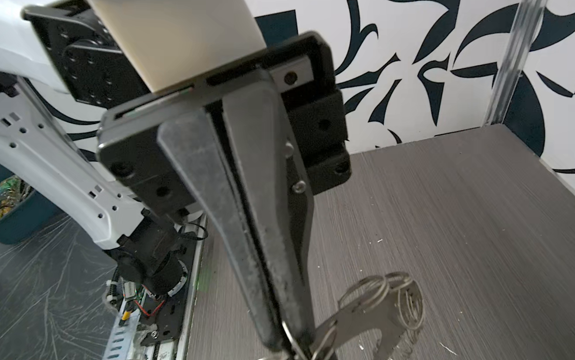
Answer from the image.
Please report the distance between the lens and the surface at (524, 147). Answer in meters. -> Close to 0.597 meters.
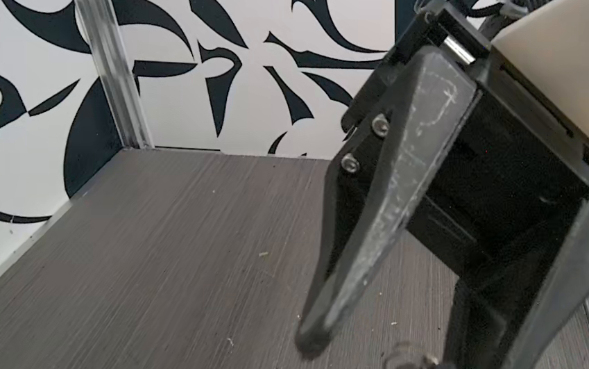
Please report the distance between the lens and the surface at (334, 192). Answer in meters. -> Close to 0.153 meters.
